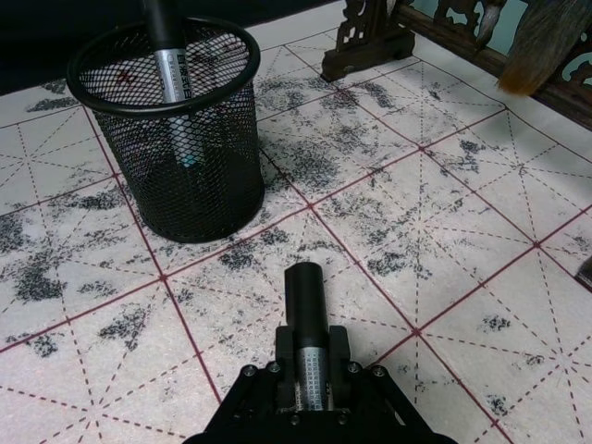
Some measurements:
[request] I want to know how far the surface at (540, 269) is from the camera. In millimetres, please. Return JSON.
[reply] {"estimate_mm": 212}
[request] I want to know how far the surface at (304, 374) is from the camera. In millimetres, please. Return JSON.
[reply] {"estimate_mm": 155}
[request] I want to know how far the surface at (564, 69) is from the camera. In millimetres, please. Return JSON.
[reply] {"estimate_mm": 217}
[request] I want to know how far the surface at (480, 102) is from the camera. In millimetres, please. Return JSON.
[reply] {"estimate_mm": 317}
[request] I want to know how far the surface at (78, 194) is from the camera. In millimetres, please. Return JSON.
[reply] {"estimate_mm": 248}
